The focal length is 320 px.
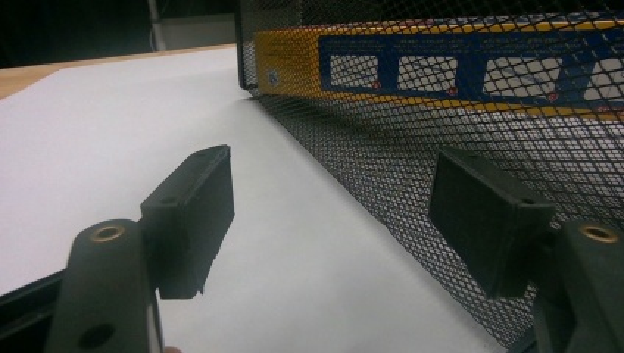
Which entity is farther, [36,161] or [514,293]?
[36,161]

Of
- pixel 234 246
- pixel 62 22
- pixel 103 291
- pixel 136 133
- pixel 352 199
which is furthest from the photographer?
pixel 62 22

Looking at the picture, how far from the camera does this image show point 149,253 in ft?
0.233

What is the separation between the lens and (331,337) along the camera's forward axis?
145 millimetres

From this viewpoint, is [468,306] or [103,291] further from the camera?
[468,306]

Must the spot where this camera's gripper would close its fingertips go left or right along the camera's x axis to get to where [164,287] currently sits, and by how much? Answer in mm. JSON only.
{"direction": "left", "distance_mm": 41}

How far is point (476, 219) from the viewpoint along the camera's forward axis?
89mm

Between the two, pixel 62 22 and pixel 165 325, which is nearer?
pixel 165 325

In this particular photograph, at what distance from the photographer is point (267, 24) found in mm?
280

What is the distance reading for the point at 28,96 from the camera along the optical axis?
0.983 ft

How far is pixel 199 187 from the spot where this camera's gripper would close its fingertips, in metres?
0.043

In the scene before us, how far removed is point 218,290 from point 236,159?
4.45 inches

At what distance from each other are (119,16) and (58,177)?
161.0 centimetres

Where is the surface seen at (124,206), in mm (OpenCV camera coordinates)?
(-117, 19, 198)

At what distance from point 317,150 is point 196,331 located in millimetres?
157

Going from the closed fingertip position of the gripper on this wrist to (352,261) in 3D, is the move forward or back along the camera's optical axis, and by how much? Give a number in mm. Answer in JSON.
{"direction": "forward", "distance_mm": 72}

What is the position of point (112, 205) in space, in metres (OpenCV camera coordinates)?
(-0.124, 0.018, 0.198)

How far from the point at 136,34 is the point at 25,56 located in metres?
0.455

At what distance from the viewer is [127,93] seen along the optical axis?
0.321m

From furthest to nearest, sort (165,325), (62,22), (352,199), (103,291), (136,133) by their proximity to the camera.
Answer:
1. (62,22)
2. (136,133)
3. (352,199)
4. (165,325)
5. (103,291)

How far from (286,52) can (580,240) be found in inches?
9.70

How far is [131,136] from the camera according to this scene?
0.260 m

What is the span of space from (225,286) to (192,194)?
10.0cm

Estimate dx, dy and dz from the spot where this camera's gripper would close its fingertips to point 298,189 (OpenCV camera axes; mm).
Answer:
(-15, 13, 118)

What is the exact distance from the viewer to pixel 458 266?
0.176m

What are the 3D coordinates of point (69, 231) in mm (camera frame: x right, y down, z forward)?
(-137, 31, 179)

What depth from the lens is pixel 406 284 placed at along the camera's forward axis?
17.1 cm
